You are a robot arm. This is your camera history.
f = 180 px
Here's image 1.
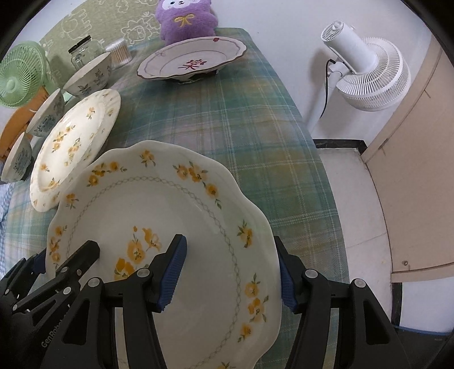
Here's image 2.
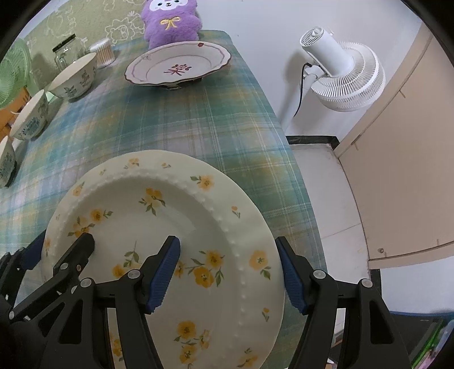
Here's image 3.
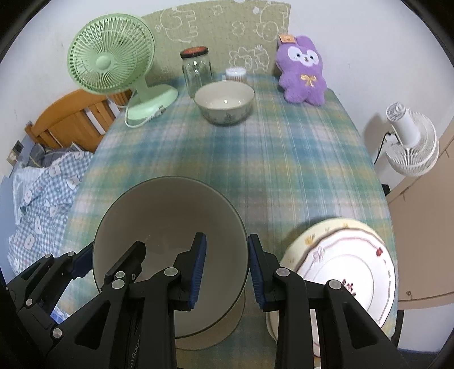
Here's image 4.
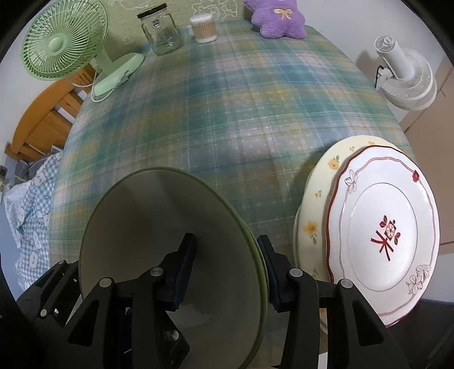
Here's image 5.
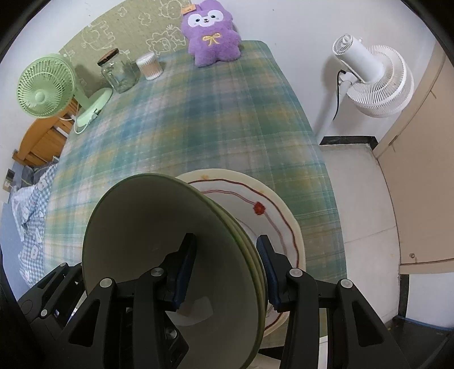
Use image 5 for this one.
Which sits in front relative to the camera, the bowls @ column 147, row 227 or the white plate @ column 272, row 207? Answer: bowls
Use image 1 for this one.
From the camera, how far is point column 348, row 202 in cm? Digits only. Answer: 84.9
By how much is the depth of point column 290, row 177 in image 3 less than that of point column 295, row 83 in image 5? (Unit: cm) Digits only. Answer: 27.6
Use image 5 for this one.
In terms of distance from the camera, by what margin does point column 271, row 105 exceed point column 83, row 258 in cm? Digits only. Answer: 18.4
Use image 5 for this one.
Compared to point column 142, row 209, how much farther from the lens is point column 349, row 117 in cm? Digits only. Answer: 62.8
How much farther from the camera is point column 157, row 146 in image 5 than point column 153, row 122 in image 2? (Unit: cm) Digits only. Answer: 9.1
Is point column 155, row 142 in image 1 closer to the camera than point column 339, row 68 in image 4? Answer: Yes
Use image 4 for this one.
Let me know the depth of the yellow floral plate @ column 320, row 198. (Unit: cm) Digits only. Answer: 12.6
